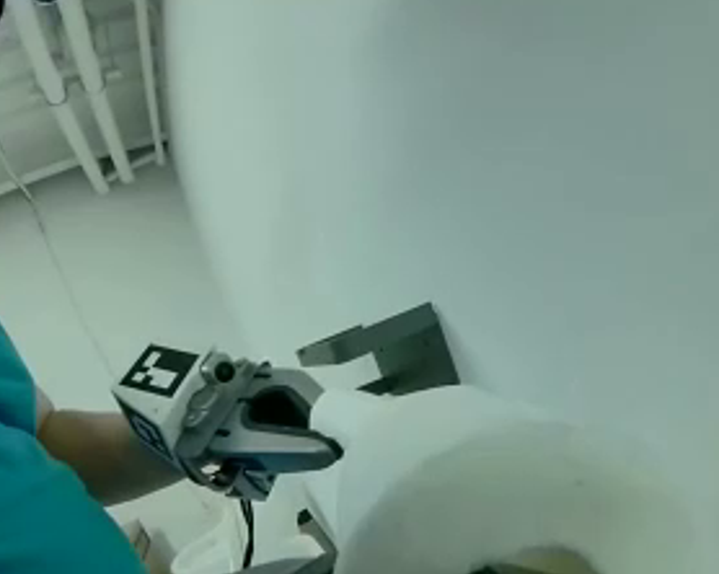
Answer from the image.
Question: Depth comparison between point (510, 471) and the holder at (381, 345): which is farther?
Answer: The holder at (381, 345)

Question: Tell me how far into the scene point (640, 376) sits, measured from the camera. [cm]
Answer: Roughly 17.0 centimetres

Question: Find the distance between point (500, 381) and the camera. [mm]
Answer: Roughly 277 millimetres

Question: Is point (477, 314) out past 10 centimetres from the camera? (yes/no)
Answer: Yes

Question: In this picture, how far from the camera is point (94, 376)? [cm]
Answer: Roughly 206.6 centimetres

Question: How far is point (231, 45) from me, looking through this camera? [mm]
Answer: Roughly 655 millimetres

